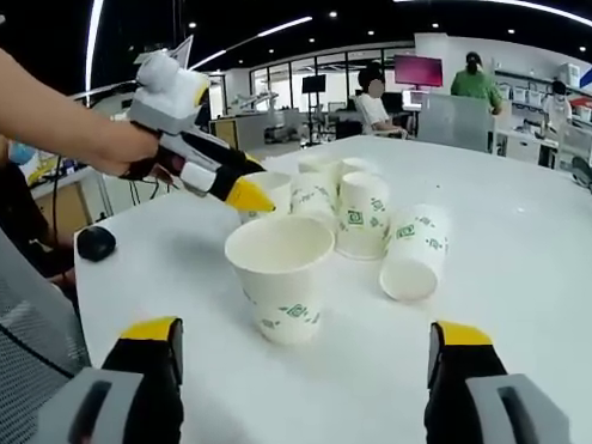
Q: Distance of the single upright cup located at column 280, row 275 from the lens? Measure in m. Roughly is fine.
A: 0.14 m.
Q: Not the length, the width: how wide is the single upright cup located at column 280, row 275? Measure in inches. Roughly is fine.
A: 2 in.
